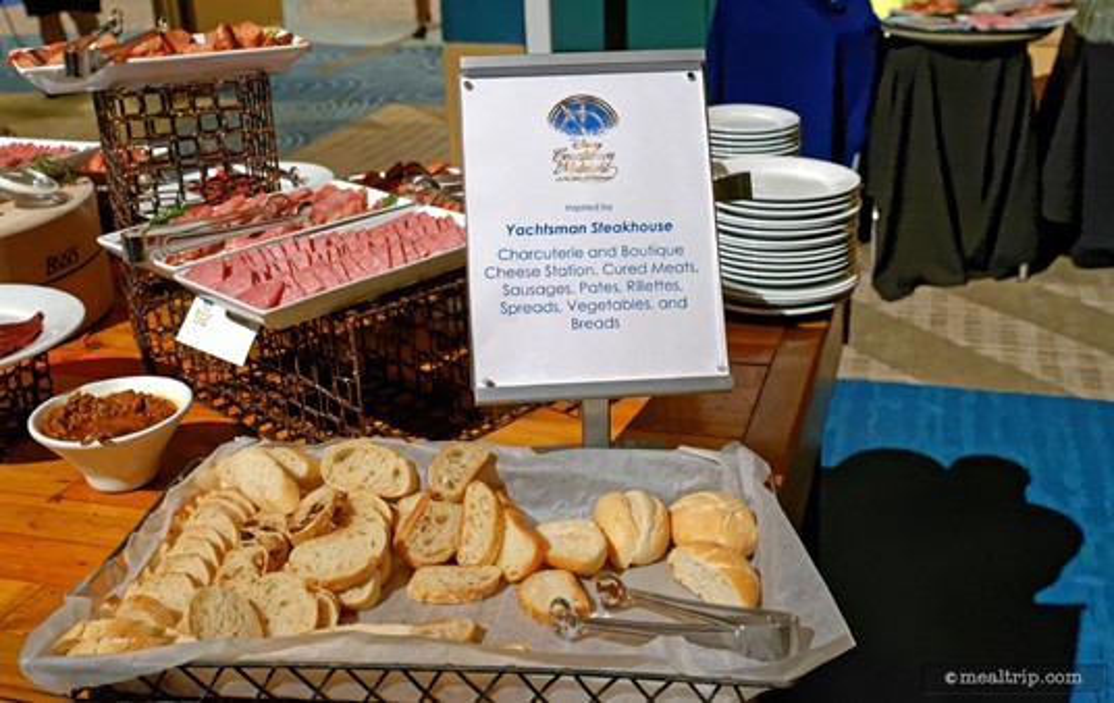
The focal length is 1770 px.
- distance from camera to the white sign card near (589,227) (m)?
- approximately 1.58 metres
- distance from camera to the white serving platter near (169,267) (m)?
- approximately 1.85 metres
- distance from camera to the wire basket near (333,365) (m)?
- approximately 1.79 metres
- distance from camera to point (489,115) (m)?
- approximately 1.57 metres
